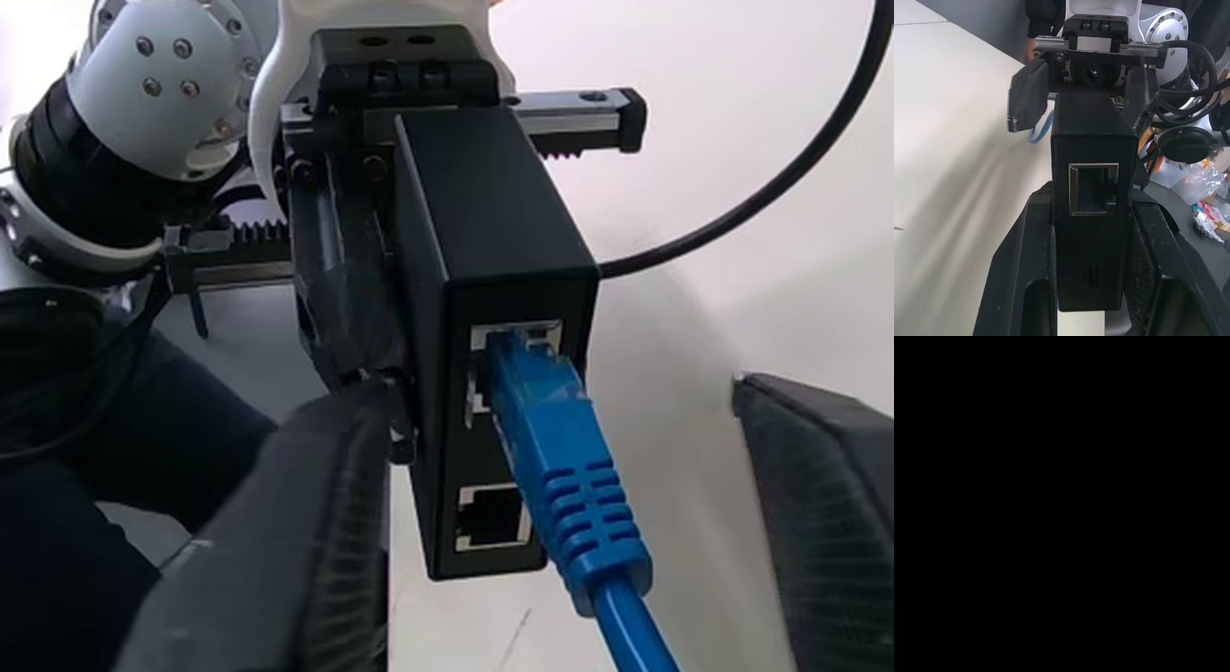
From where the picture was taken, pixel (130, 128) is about 26.3 cm away.
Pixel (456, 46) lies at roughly 17.8 cm from the camera.
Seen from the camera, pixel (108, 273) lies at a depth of 31.6 cm.
